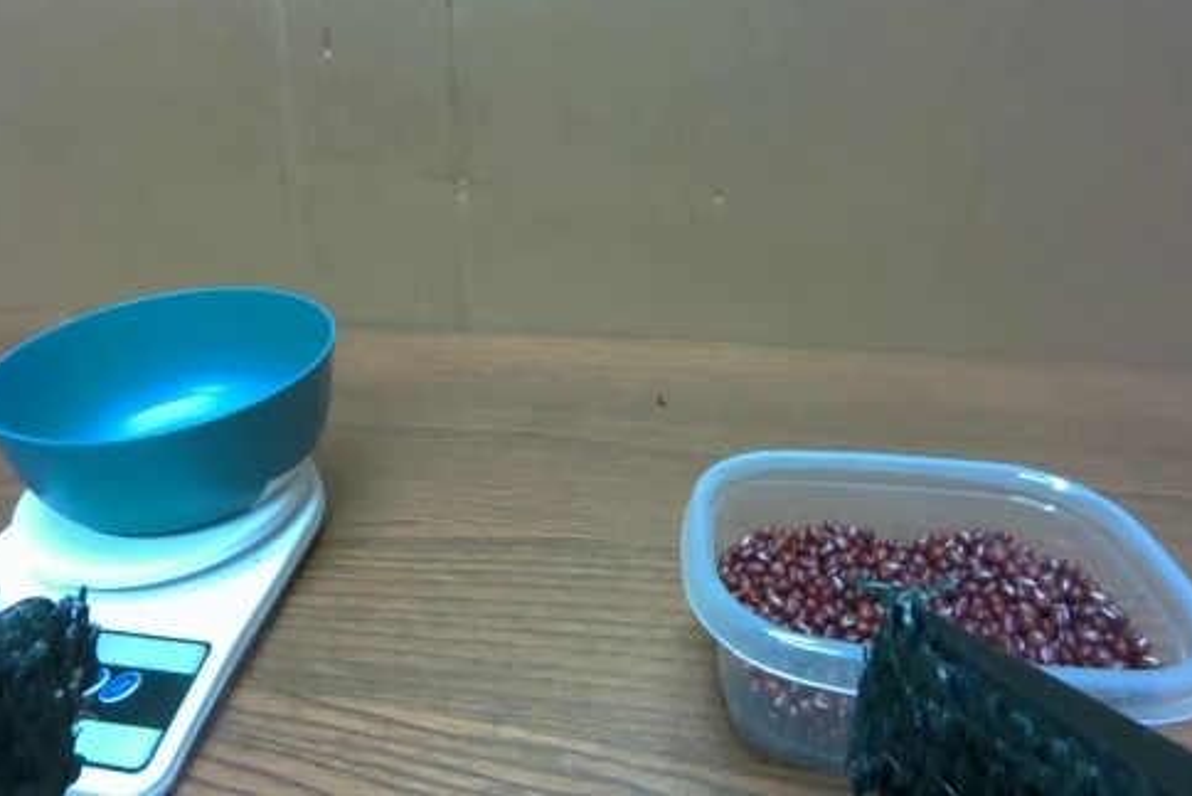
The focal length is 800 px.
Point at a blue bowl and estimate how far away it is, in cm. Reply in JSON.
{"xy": [151, 410], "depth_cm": 44.9}
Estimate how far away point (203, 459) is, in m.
0.33
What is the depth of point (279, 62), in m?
0.60
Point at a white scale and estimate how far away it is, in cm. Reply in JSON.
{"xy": [183, 587], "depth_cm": 35.0}
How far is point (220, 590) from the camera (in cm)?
34.9
